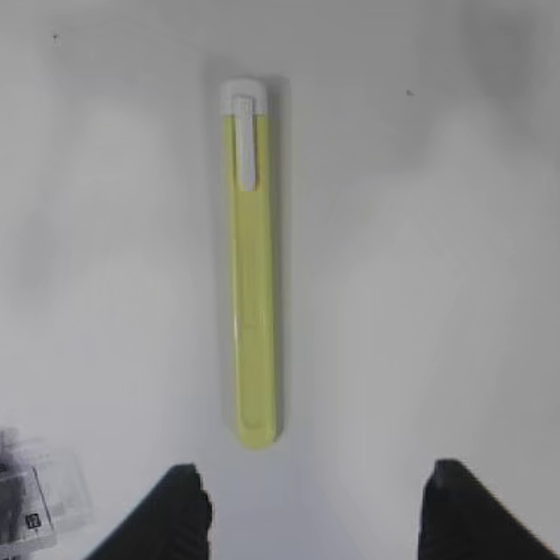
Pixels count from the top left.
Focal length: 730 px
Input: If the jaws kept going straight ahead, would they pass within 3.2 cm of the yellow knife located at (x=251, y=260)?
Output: Yes.
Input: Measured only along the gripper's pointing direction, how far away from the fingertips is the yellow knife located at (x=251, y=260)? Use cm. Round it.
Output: ~14 cm.
